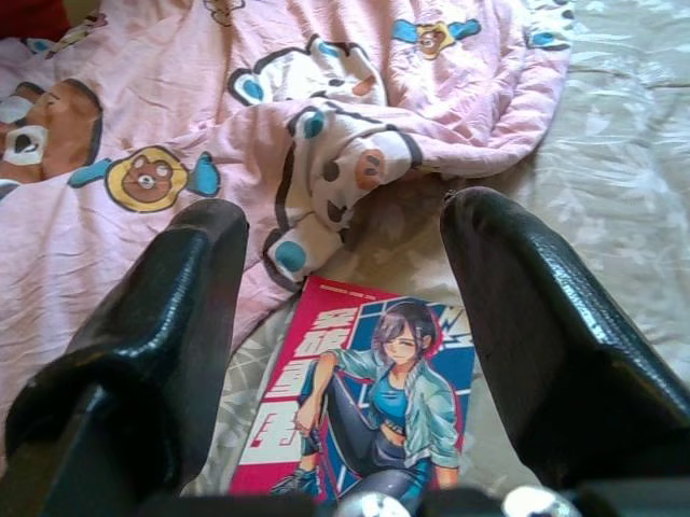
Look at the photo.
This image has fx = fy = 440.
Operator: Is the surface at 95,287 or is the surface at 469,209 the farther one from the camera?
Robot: The surface at 95,287.
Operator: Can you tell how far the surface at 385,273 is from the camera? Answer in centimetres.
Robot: 36.9cm.
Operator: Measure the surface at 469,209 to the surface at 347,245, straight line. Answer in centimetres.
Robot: 29.8cm.
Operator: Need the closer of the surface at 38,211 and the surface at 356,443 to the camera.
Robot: The surface at 356,443.
